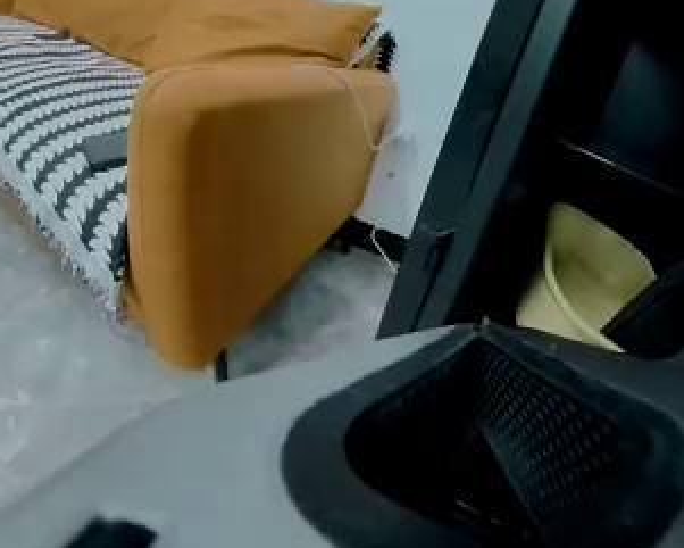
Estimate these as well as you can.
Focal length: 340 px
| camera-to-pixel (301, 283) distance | 0.94 m |
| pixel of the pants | Not in frame |
